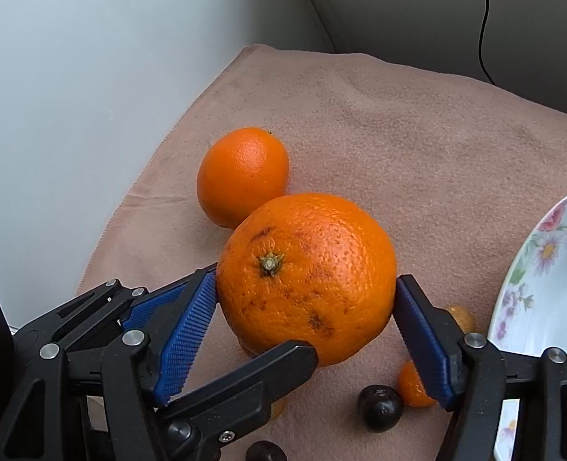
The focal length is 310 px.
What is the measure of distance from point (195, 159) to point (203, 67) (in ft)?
0.41

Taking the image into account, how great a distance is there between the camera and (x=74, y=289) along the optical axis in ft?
1.05

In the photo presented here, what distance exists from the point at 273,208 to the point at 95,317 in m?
0.10

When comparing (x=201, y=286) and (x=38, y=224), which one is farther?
(x=38, y=224)

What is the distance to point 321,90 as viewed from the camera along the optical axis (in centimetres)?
25.8

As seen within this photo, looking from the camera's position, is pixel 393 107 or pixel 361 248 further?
pixel 393 107

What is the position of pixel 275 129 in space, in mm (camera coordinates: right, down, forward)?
(-7, -90, 267)

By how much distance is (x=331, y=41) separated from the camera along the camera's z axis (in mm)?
447

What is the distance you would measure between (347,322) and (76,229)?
12.97 inches

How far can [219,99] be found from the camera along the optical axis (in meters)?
0.33

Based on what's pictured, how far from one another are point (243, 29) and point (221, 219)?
279 mm

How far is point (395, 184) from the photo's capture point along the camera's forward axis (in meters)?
0.19

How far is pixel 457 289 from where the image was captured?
0.15 meters

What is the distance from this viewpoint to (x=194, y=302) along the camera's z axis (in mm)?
98

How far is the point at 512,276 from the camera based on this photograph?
114 mm

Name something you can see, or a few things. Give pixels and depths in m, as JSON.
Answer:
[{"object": "white panel", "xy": [47, 82], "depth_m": 0.207}]

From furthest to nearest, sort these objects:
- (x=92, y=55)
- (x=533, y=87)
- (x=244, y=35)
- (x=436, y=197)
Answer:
(x=244, y=35)
(x=533, y=87)
(x=92, y=55)
(x=436, y=197)

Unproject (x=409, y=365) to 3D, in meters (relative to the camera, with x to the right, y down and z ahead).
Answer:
(0.063, 0.071, 0.138)
